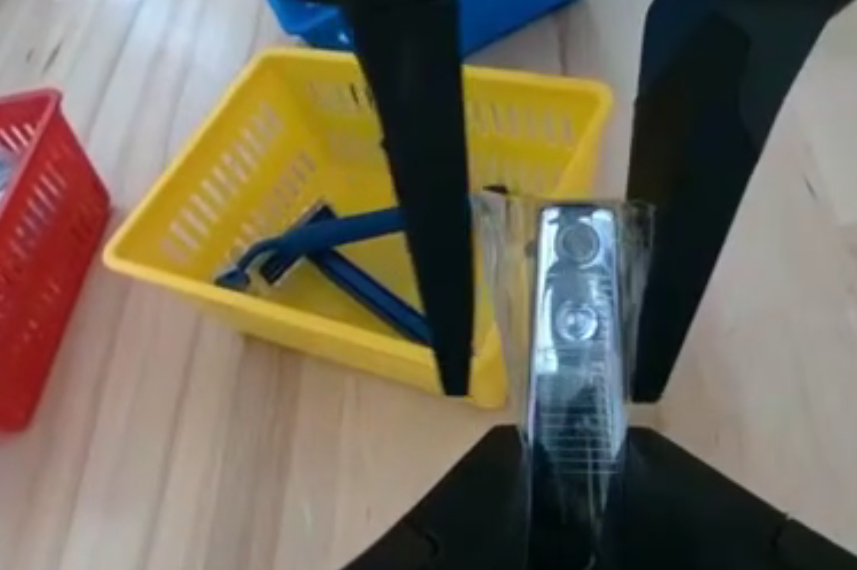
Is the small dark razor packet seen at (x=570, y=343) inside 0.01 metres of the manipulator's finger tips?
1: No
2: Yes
1
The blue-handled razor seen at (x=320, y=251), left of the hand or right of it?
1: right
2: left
2
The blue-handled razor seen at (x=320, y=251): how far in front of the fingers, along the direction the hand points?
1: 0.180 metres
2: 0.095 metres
1
